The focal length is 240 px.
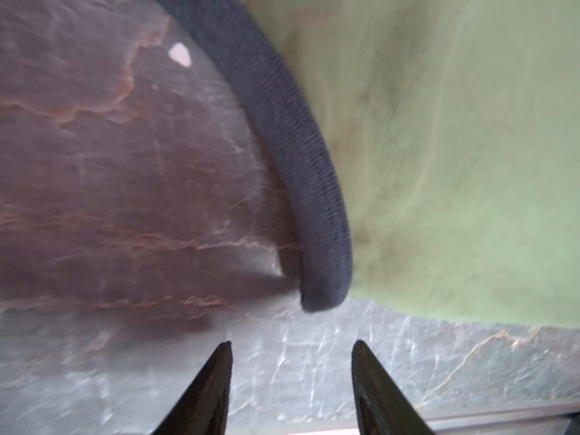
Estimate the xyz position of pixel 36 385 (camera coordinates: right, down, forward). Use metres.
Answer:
(-0.097, 0.060, 0.094)

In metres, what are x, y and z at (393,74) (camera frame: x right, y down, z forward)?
(0.042, -0.054, 0.099)

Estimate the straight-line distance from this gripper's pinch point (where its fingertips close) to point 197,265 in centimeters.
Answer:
5.0

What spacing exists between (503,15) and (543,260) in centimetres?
14.5

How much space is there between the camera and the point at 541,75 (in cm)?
11.9

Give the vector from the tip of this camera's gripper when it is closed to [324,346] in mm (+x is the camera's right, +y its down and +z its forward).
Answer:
(19, 15, 37)

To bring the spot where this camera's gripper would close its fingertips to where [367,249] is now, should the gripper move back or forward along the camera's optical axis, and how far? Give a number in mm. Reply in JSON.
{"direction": "forward", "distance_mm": 26}

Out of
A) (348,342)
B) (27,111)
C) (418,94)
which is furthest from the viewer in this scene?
(348,342)

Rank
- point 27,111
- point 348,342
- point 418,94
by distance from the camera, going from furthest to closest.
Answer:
point 348,342
point 418,94
point 27,111

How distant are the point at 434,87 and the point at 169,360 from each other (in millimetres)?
160

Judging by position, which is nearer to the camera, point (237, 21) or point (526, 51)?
point (237, 21)

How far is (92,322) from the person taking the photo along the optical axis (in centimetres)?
9.4

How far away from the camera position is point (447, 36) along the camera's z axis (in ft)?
0.329

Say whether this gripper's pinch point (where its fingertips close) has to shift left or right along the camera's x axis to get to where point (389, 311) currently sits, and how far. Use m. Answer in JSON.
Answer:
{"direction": "right", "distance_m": 0.056}

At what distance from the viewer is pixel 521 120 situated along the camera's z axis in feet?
0.404

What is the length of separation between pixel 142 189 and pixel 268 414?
12.5 cm

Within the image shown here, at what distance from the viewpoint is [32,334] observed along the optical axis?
3.50 inches

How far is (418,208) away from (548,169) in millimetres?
88

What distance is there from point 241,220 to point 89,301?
0.062m

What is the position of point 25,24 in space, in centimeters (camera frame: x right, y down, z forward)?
(-7.3, -5.0, 6.8)

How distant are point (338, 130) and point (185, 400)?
3.90 inches

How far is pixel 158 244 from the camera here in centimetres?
9.3

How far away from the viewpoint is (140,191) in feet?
0.285

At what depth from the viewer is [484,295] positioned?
0.157 m

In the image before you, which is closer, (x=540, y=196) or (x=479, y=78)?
(x=479, y=78)

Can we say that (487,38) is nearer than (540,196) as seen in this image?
Yes

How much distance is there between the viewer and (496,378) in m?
0.192
